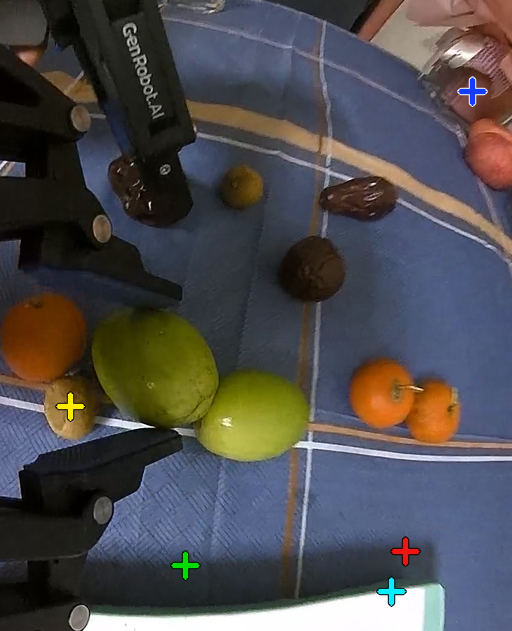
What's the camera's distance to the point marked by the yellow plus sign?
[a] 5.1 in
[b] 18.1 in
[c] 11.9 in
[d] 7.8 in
[a]
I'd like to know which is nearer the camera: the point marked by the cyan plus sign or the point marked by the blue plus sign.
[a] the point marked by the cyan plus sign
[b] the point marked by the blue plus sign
[a]
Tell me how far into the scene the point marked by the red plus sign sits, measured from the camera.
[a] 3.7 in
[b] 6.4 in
[b]
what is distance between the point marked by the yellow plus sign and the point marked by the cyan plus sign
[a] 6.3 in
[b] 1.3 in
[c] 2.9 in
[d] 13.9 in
[a]
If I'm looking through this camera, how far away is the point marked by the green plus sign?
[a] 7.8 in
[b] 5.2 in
[b]
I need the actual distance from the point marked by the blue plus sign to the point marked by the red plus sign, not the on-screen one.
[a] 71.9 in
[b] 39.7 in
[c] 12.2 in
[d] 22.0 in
[d]
